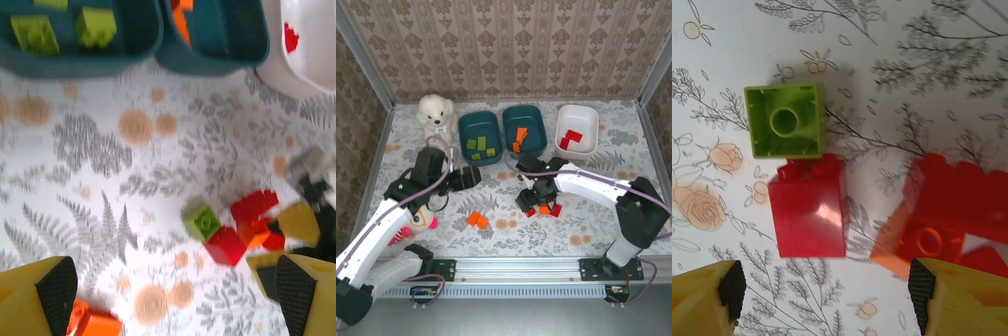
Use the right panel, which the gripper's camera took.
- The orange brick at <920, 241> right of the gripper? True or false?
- true
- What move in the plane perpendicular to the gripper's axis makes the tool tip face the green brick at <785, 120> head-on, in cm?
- 2 cm to the left and 4 cm up to line up with the green brick at <785, 120>.
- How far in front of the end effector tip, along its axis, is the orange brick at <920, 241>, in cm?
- Looks like 3 cm.
